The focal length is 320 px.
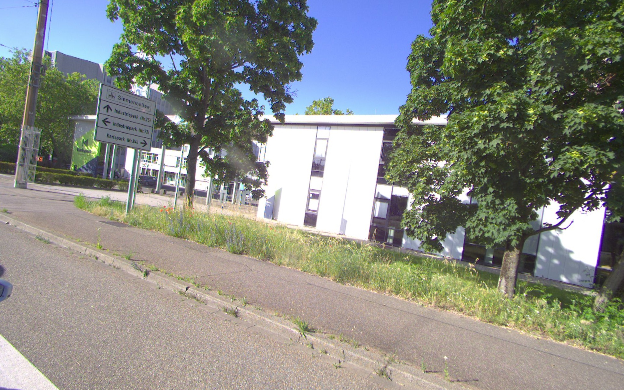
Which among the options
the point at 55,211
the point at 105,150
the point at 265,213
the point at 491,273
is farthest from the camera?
the point at 105,150

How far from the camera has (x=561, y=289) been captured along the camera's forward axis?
14.2 meters

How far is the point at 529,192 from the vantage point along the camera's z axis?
6.83 metres

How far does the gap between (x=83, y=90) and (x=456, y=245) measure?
53498 mm

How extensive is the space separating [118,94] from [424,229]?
34.7ft

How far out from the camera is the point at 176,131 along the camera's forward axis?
13748 mm

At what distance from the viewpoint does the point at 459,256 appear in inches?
753

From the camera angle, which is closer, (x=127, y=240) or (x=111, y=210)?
(x=127, y=240)

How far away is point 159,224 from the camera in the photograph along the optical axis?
9724 mm

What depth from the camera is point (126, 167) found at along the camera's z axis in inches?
3126

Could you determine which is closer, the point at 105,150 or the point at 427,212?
the point at 427,212

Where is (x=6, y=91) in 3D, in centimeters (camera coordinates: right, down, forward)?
(-4149, -1464, 4344)

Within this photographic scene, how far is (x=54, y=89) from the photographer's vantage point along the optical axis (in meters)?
48.6

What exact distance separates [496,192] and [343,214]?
16888mm

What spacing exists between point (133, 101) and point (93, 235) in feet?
18.1

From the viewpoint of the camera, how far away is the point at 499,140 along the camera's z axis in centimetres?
484

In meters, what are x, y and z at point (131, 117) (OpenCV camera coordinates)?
(-6.29, -2.88, 11.09)

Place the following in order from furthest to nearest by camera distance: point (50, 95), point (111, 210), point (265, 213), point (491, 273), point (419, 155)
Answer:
point (50, 95), point (265, 213), point (491, 273), point (111, 210), point (419, 155)

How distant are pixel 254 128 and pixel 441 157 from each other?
7.27 m

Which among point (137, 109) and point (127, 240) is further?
point (137, 109)

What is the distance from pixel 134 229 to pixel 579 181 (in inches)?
423

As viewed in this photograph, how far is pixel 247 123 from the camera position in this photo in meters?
13.2

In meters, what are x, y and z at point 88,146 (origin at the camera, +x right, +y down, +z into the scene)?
(-31.64, -7.79, 45.15)
